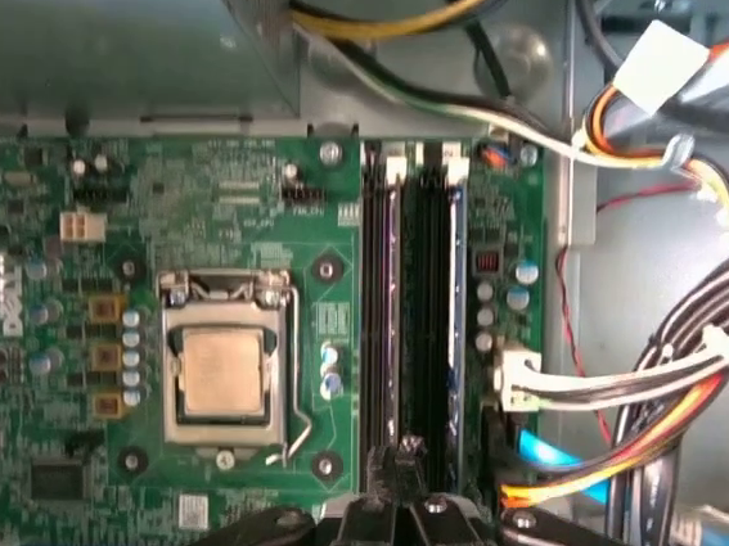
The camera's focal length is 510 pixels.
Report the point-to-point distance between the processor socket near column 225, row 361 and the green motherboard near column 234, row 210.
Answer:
2.2 inches
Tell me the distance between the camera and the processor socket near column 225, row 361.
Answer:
7.4 inches
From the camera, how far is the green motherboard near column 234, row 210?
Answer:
7.5 inches
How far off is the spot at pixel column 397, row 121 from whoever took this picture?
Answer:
7.8 inches
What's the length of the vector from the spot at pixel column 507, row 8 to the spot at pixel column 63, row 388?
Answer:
9.0 inches
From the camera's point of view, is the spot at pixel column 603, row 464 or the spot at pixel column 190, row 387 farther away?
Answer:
the spot at pixel column 190, row 387
